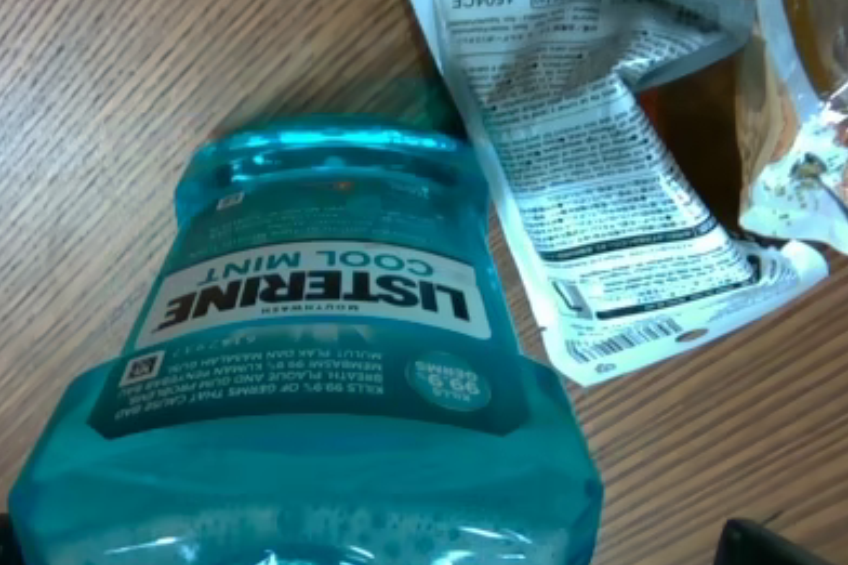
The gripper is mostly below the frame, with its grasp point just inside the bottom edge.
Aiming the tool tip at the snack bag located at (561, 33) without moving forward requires 1.6 inches right and 2.3 inches up.
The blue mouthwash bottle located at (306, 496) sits 1.0 inches from the gripper's fingertips.
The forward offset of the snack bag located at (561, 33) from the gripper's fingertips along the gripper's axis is 3.8 inches.
